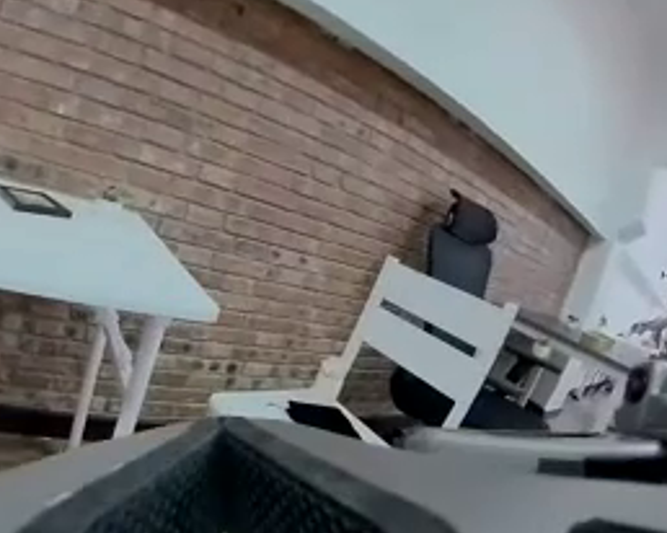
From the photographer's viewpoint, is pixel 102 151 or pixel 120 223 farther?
pixel 102 151

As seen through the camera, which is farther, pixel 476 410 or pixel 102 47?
pixel 476 410

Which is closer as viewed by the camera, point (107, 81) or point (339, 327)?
point (107, 81)

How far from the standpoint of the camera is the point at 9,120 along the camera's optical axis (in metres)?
0.64

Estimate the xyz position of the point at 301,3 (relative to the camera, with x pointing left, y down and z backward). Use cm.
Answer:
(5.1, -69.2, -90.8)

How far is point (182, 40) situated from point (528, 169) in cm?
168.3

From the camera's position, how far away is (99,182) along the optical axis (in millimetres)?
823

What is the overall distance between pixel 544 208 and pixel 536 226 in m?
0.12

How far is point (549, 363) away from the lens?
1532mm

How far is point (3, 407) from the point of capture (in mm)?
821

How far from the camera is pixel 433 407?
137.0 cm

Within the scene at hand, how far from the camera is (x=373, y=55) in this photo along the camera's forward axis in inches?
45.07

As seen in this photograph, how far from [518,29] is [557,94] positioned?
47.6 centimetres

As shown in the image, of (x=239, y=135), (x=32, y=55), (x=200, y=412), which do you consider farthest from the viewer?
(x=200, y=412)

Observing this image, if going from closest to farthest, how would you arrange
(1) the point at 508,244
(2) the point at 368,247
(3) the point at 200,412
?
(3) the point at 200,412 < (2) the point at 368,247 < (1) the point at 508,244

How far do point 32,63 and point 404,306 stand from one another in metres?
1.09

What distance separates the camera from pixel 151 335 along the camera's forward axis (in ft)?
1.78

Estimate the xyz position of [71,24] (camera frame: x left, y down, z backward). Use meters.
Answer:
(0.579, -0.565, -0.656)

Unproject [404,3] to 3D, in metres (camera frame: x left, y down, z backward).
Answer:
(-0.259, -0.786, -1.074)

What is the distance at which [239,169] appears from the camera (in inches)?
41.32

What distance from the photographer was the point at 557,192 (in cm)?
210.9

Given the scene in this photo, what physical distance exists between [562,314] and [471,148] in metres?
1.98

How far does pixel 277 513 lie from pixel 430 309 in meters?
0.94
